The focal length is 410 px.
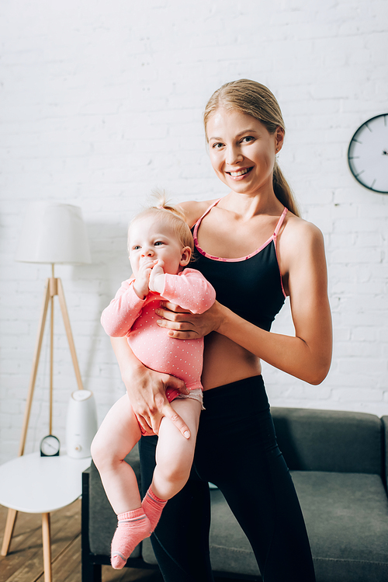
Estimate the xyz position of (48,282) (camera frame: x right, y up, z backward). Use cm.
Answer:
(-84, 5, -238)

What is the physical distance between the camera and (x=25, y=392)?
2754mm

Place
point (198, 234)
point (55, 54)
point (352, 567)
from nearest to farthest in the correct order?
point (198, 234), point (352, 567), point (55, 54)

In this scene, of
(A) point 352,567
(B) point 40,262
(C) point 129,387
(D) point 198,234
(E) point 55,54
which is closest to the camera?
(C) point 129,387

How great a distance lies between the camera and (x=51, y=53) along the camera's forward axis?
262 cm

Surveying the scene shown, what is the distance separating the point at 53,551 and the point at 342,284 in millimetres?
2079

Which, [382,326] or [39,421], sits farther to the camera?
[39,421]

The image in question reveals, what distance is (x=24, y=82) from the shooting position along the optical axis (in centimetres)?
266

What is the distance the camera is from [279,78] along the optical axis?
2367 millimetres

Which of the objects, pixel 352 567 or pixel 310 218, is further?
pixel 310 218

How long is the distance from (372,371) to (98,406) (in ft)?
5.58

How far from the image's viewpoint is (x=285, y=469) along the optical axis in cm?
97

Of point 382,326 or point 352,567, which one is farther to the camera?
point 382,326

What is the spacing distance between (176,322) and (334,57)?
83.3 inches

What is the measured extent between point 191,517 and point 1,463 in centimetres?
231

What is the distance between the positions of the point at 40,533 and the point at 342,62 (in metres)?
3.05

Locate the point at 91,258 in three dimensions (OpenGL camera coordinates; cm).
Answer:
(-65, 21, -261)

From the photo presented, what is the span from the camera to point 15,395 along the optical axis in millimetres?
2770

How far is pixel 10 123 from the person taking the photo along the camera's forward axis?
269 centimetres

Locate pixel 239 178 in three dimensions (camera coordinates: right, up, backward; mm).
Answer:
(106, 264, -967)

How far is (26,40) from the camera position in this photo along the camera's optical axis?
2.64m

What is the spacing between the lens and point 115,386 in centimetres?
265

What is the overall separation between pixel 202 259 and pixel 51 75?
2.25 meters
